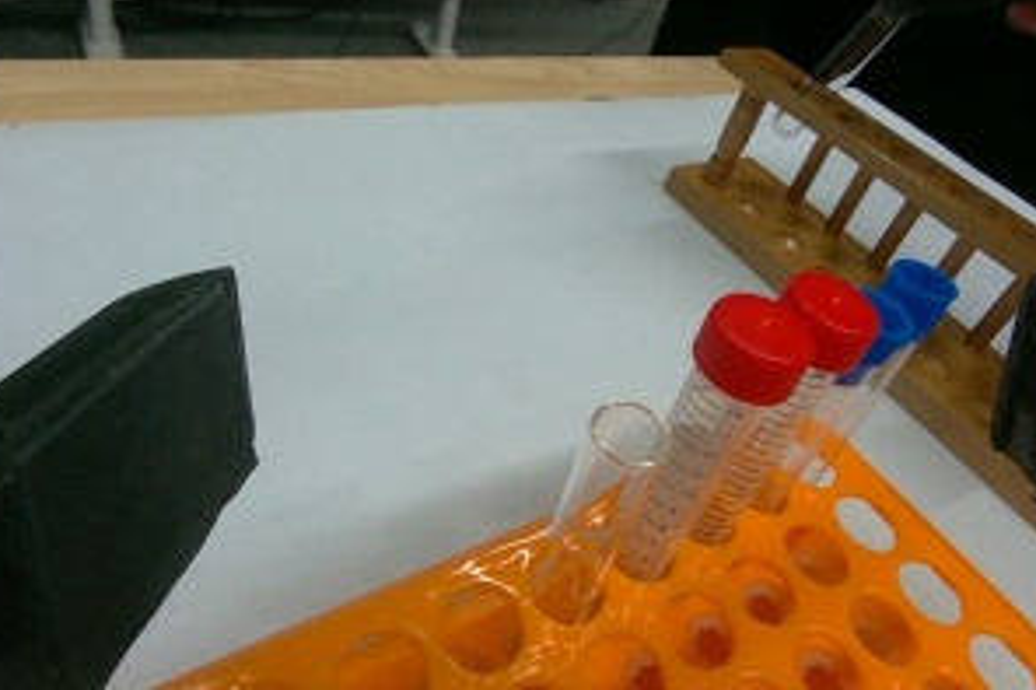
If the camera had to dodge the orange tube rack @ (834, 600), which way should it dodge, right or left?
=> left
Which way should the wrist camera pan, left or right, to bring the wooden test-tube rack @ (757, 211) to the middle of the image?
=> right
